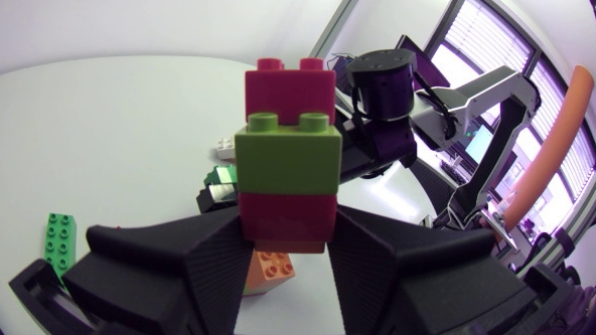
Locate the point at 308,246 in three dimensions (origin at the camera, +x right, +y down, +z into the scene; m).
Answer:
(0.004, 0.031, 0.086)

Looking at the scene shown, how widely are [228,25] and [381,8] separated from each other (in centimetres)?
157.0

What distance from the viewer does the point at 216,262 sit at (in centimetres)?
5.7

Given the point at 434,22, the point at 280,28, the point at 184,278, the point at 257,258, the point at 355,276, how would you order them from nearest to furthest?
the point at 184,278, the point at 355,276, the point at 257,258, the point at 280,28, the point at 434,22

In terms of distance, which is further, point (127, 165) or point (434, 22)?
point (434, 22)

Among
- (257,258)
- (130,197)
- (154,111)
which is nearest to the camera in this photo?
(257,258)

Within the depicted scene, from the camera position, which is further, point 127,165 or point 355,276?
point 127,165

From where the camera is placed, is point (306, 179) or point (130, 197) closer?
point (306, 179)

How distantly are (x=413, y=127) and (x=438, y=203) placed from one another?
4.712 feet

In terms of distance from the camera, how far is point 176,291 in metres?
0.036

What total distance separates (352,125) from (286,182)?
16.8 centimetres

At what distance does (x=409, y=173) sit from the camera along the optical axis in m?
0.842

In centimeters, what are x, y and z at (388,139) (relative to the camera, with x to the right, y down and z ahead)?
(9.2, -2.7, 21.9)

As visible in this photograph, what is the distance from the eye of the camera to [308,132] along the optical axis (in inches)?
2.82

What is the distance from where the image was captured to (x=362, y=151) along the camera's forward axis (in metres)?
0.217

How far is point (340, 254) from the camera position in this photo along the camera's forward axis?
3.06 inches

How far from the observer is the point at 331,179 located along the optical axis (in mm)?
74

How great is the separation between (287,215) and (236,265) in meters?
0.026

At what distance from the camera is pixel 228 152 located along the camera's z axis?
1.165ft

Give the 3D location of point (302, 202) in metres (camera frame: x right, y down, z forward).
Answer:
(0.002, 0.012, 0.078)

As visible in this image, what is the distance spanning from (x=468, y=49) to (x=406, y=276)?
8.576 ft

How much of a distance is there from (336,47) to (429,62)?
709 mm

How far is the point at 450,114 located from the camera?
194mm
